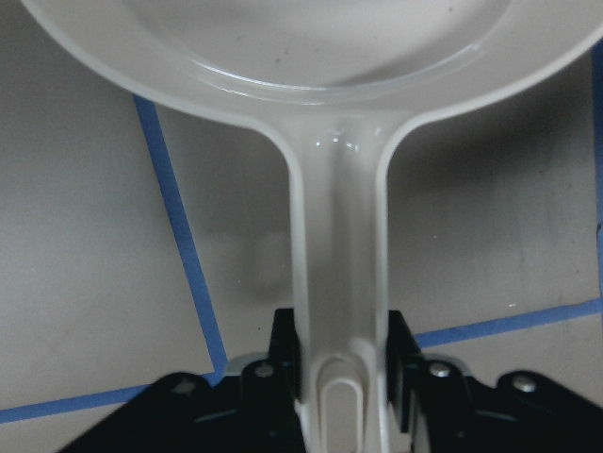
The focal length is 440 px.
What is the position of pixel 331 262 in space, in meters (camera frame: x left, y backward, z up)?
(-0.008, -0.156, -0.013)

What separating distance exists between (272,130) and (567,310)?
8.74 inches

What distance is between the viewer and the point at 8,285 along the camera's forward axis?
25.8 cm

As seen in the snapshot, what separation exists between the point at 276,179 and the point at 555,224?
161 millimetres

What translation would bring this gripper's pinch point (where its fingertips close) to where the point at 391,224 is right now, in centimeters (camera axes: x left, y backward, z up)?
(-3.5, -9.1, 3.9)

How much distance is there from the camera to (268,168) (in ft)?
0.793

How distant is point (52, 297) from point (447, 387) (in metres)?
0.243

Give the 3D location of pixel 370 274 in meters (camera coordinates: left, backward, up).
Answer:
(-0.021, -0.152, -0.017)

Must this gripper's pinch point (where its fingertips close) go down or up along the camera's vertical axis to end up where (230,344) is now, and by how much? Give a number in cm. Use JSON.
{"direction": "down", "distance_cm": 3.4}

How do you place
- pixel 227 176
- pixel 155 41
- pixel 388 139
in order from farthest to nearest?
pixel 227 176 → pixel 155 41 → pixel 388 139

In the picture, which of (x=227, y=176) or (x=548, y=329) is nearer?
(x=227, y=176)

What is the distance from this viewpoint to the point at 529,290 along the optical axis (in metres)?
0.262

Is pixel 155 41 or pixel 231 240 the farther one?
pixel 231 240

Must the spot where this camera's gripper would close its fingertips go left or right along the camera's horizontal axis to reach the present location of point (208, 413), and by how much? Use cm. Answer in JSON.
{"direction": "left", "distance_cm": 3.5}

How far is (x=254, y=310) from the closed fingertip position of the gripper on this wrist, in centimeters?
11.4

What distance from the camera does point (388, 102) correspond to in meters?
0.175

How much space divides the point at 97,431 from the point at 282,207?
0.171 meters

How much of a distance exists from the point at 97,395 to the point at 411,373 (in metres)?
0.238

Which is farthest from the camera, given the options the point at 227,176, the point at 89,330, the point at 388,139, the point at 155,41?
the point at 89,330

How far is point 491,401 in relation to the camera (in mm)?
101

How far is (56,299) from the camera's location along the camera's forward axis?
0.261 m

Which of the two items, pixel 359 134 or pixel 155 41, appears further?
pixel 155 41

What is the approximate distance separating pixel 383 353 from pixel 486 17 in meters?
0.144

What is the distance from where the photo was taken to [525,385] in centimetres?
10.2

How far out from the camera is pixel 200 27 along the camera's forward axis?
187 millimetres

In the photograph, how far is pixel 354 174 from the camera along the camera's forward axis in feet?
0.512

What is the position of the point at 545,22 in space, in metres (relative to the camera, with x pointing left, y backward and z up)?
(-0.090, -0.167, 0.077)
